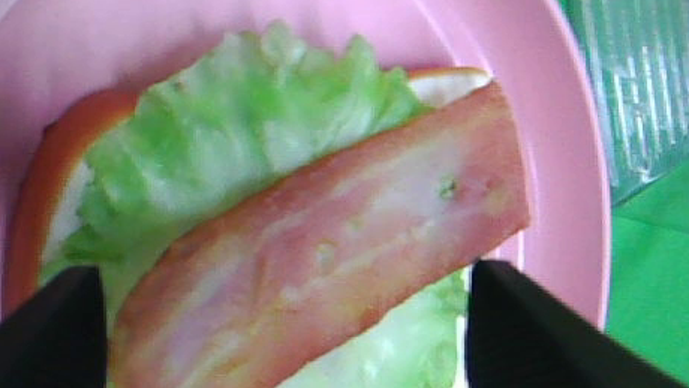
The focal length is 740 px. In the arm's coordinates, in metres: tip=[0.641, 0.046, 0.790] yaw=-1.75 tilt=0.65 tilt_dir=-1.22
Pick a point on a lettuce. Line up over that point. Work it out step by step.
Lettuce: pixel (267, 102)
Going straight down, the gripper lands at: (192, 272)
Gap right in the picture: about 0.021 m
Gap up in the picture: about 0.033 m
Picture right, in the arm's axes = (cos(yaw), sin(yaw)) = (cos(-1.75), sin(-1.75)) = (-0.178, -0.984)
Picture up, in the arm's axes = (-sin(yaw), cos(yaw)) = (0.984, -0.178)
Move = gap right * picture right + gap up * picture up = 0.021 * (-0.178, -0.984) + 0.033 * (0.984, -0.178) = (0.029, -0.027) m
Goal = tip + move = (0.641, 0.046) + (0.029, -0.027) = (0.670, 0.019) m
Distance to move = sqrt(0.029^2 + (-0.027)^2) = 0.040 m
Lined up to begin with (within 0.02 m)? 0.040 >= 0.02, so no
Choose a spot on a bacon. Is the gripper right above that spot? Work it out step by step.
Bacon: pixel (301, 267)
Going straight down, the gripper lands at: (192, 272)
Gap right in the picture: about 0.027 m
Gap up in the picture: about -0.002 m
Picture right, in the arm's axes = (cos(yaw), sin(yaw)) = (cos(-1.75), sin(-1.75)) = (-0.178, -0.984)
Picture up, in the arm's axes = (-sin(yaw), cos(yaw)) = (0.984, -0.178)
Move = gap right * picture right + gap up * picture up = 0.027 * (-0.178, -0.984) + (-0.002) * (0.984, -0.178) = (-0.007, -0.026) m
Goal = tip + move = (0.641, 0.046) + (-0.007, -0.026) = (0.634, 0.020) m
Distance to move = sqrt((-0.007)^2 + (-0.026)^2) = 0.027 m
Lined up (within 0.02 m)? 0.027 >= 0.02, so no
